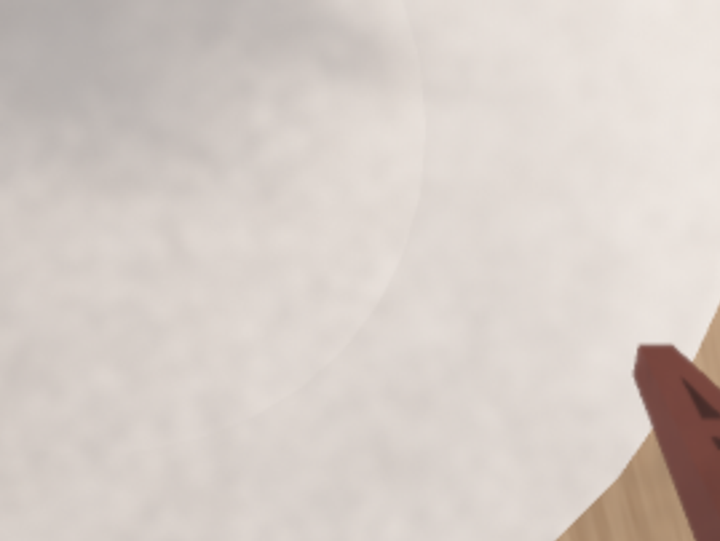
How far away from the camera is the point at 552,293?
0.19m

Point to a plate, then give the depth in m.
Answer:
(132,103), 0.186 m

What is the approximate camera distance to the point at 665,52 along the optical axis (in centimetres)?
16.1

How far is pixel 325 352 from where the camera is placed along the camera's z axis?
8.26 inches

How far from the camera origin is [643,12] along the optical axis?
15.9 centimetres

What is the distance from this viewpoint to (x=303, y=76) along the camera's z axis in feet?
0.60

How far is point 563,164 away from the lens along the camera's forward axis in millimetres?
178
